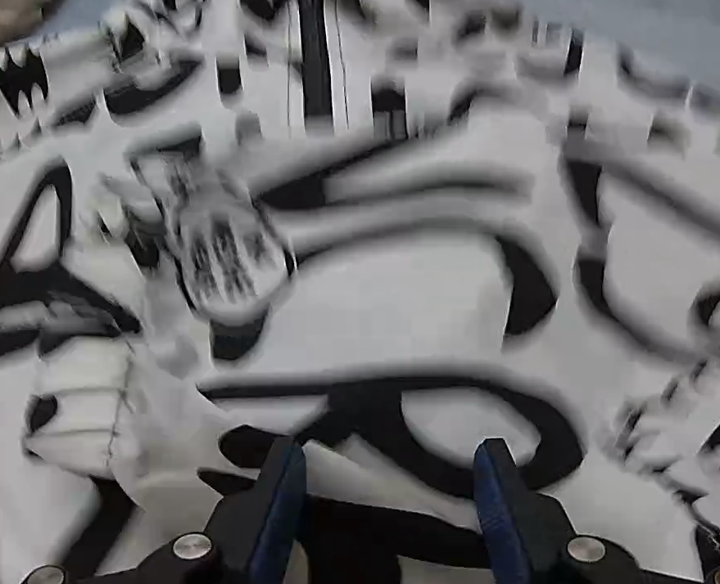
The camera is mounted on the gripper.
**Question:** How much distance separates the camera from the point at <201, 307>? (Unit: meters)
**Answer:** 0.153 m

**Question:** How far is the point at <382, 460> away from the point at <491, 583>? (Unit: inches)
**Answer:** 1.7 in

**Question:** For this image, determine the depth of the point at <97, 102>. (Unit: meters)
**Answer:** 0.213 m

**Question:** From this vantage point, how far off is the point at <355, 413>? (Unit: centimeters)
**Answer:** 13.4 cm

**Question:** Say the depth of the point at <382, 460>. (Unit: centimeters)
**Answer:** 12.7 cm

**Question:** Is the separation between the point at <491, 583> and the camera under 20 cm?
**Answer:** yes

